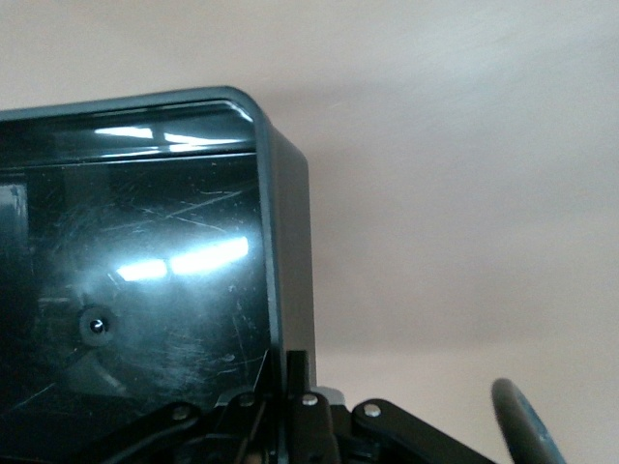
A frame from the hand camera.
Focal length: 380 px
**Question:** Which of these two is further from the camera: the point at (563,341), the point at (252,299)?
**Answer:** the point at (563,341)

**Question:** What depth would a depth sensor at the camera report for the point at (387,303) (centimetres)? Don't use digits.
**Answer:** thirty-eight centimetres

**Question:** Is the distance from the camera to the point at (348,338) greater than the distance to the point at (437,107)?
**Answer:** yes

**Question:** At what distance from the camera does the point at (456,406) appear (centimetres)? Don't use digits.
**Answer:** forty centimetres

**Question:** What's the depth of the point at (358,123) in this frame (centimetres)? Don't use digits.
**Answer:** thirty-four centimetres

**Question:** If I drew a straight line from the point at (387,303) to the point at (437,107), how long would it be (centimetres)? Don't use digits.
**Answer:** nineteen centimetres

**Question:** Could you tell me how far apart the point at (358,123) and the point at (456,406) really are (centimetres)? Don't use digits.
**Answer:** thirty-one centimetres

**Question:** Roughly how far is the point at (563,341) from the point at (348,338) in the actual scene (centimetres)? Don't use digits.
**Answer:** twenty-one centimetres

